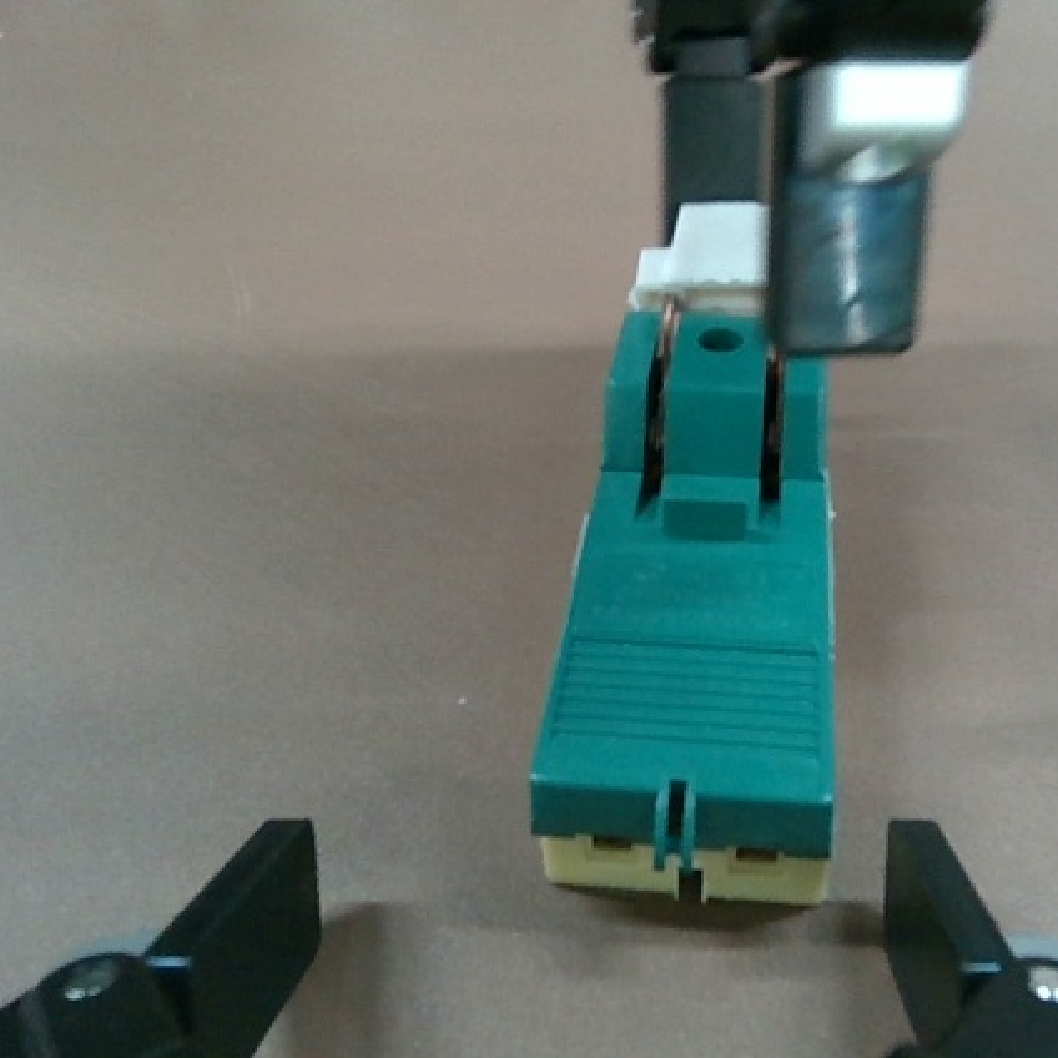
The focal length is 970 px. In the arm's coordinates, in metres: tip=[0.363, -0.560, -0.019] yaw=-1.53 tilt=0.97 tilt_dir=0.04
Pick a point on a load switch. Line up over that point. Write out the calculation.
Load switch: at (694, 627)
Going straight down, the gripper lands at: (600, 877)
Gap right in the image ≈ 0.018 m
Gap up in the image ≈ 0.021 m
Image right, in the arm's axes = (cos(yaw), sin(yaw)) = (cos(-1.53), sin(-1.53)) = (0.041, -0.999)
Image up, in the arm's axes = (-sin(yaw), cos(yaw)) = (0.999, 0.041)
Move = gap right × image right + gap up × image up = 0.018 × (0.041, -0.999) + 0.021 × (0.999, 0.041) = (0.022, -0.017) m
New position = tip + move = (0.363, -0.560) + (0.022, -0.017) = (0.385, -0.577) m
Length of the move = √(0.022² + (-0.017)²) = 0.028 m
Lined up before the move (within 0.02 m)? 0.028 ≥ 0.02, so no
